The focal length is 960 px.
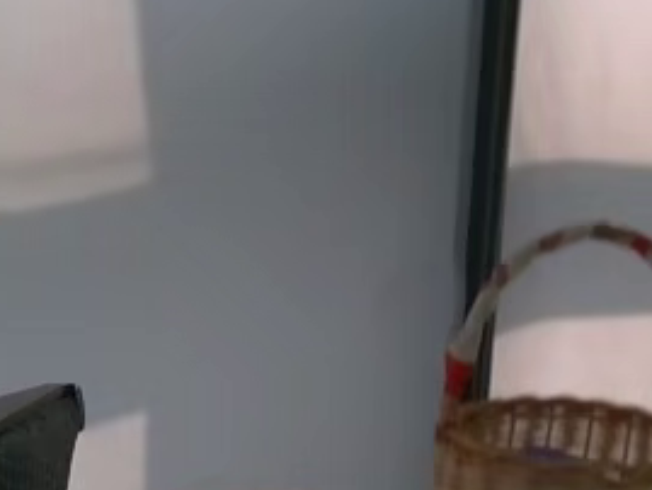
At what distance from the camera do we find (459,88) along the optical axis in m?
0.833

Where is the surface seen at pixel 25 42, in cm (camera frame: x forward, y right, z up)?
(63.3, -19.4, 13.0)

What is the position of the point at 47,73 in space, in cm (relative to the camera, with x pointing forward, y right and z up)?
(64.4, -18.4, 11.1)

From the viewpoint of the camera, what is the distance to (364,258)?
0.813 metres

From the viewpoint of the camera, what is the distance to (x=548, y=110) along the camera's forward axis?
845 mm

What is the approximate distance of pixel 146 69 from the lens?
678 mm

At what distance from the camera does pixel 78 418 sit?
101mm

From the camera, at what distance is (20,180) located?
0.649 metres

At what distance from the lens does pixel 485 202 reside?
83.1 centimetres

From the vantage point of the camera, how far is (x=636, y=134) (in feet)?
2.949

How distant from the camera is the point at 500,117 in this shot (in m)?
0.821
